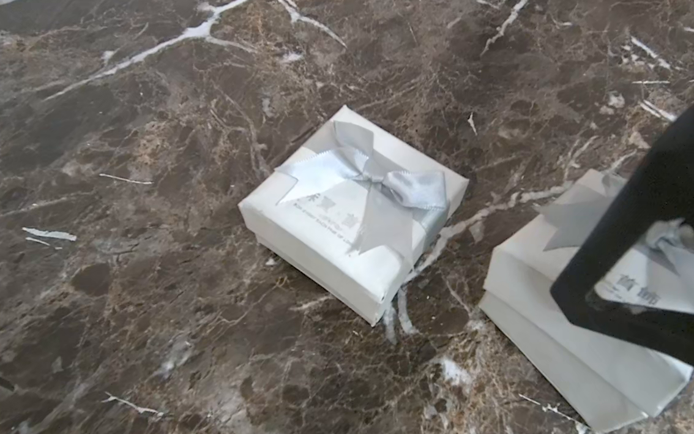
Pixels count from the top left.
Can you tell how far the spot at 268,298 is from the camera?
(A) 29.3 cm
(B) 19.6 cm
=> (B) 19.6 cm
Work out which of the spot at 63,228 and the spot at 194,353 is closer to the camera.
(A) the spot at 194,353
(B) the spot at 63,228
=> (A) the spot at 194,353
Depth ordering question: the spot at 549,281 in front of the spot at 42,360 relative to the camera?
(A) Yes
(B) No
=> (A) Yes
Determine whether the spot at 308,280 is positioned at a distance of less than 30 cm from the camera.
(A) No
(B) Yes
=> (B) Yes
Need depth of the spot at 533,244 from the camera.
(A) 24.4 cm
(B) 6.6 cm
(C) 10.2 cm
(D) 15.8 cm
=> (D) 15.8 cm
